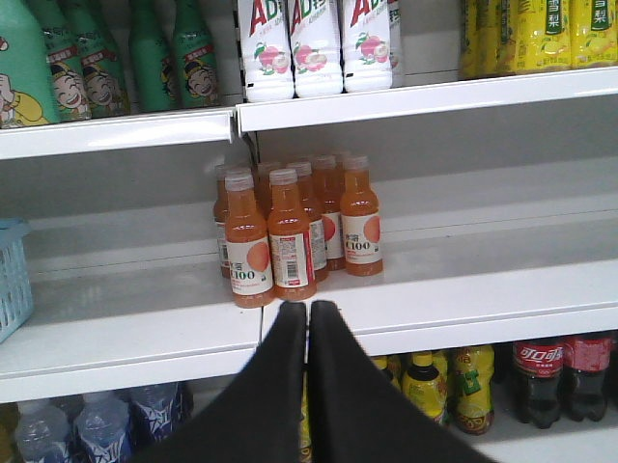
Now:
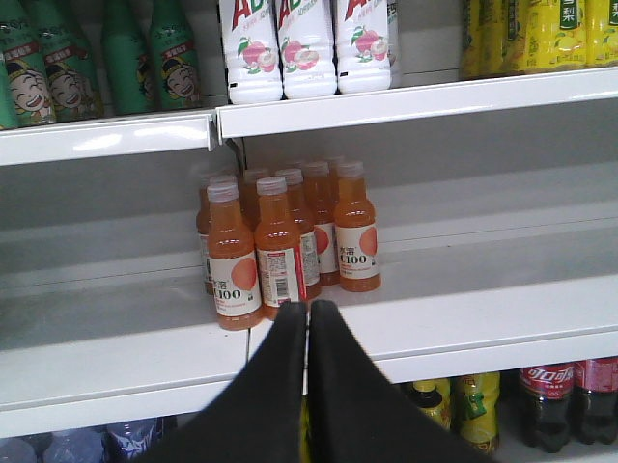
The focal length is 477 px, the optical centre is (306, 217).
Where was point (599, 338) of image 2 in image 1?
[581, 315]
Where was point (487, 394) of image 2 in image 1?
[481, 372]
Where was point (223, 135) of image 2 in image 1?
[242, 129]
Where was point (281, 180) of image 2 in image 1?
[292, 172]
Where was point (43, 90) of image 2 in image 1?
[81, 89]
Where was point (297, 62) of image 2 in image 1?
[308, 64]
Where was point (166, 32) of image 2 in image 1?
[188, 36]
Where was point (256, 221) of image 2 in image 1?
[268, 210]
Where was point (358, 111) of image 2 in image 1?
[361, 108]
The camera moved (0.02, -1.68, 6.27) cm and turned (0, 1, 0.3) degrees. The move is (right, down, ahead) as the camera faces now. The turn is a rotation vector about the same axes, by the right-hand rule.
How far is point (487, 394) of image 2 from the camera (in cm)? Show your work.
Match in image 1: (481, 372)
Lens distortion: small
Corrected for the turn = (481, 372) rotated by (0, -1, -0.3) degrees = (472, 370)
Shift in y = 370 - 394 = -24 px
Pixels from centre = 370 - 217 = 153 px
Depth = (focal length * move down - pixels from centre * move ahead) / shift = (477 * (-1.68) - 153 * 6.27) / (-24) = (-801.36 - 959.31) / (-24) = -1760.67 / (-24) = 73.4 cm
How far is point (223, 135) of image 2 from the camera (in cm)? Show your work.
Match in image 1: (242, 129)
Lens distortion: small
Corrected for the turn = (242, 129) rotated by (0, -1, -0.3) degrees = (233, 129)
Shift in x = 233 - 223 = 10 px
Pixels from centre = 233 - 306 = -73 px
Depth = (focal length * move right - pixels from centre * move ahead) / shift = (477 * 0.02 - (-73) * 6.27) / 10 = (9.54 - (-457.71)) / 10 = 467.25 / 10 = 46.7 cm
